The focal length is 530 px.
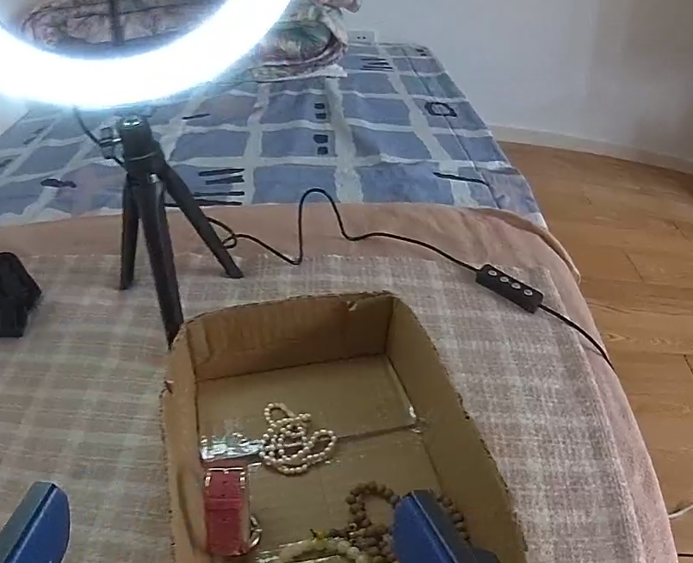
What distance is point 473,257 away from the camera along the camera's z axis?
554mm

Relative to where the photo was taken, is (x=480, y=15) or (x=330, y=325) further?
(x=480, y=15)

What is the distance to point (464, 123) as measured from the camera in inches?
37.10

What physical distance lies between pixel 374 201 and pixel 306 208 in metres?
0.094

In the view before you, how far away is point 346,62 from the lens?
126.5 cm

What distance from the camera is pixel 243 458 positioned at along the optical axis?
336 mm

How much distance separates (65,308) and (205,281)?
0.466 ft

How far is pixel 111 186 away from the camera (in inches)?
27.25

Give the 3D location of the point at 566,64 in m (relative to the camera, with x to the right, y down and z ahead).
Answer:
(0.757, -0.722, 1.554)

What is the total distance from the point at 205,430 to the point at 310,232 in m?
0.279

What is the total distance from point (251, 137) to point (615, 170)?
134.9 centimetres

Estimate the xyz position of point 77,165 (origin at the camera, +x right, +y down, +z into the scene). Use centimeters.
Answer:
(-41.8, -19.7, 75.5)

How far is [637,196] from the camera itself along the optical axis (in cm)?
149.2

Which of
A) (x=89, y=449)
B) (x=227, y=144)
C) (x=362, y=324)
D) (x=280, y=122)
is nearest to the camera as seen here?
(x=89, y=449)

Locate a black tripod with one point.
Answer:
(136, 216)

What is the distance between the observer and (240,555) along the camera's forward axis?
0.919 ft

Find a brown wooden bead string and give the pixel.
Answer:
(368, 509)

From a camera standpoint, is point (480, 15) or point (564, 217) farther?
point (480, 15)

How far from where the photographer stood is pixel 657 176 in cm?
164.8

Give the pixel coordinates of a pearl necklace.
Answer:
[295,436]

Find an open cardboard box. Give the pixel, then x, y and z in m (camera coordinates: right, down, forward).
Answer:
(282,319), at (-0.047, 0.028, 0.388)

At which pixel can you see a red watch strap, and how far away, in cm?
(226,509), 25.4 cm
